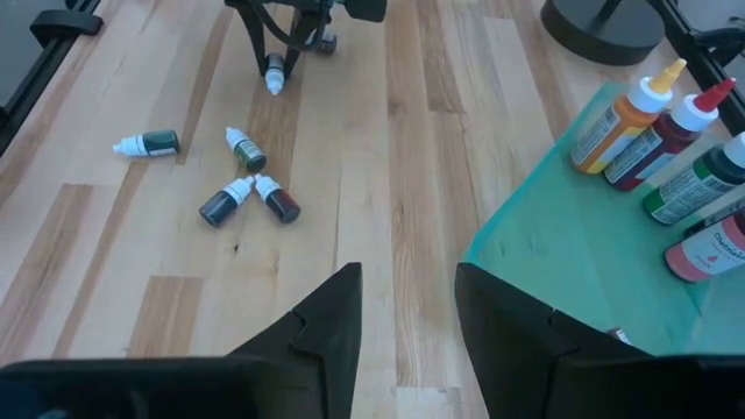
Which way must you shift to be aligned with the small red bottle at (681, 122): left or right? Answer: right
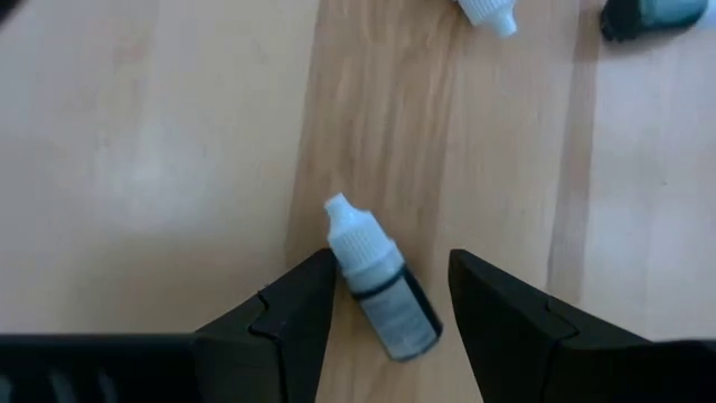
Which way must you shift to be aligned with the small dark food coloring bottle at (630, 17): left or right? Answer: right
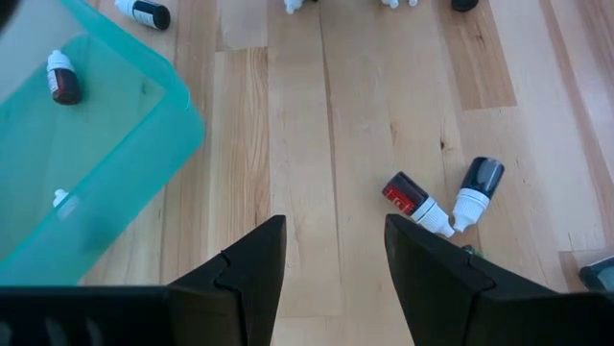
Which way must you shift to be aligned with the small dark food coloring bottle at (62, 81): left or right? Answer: left
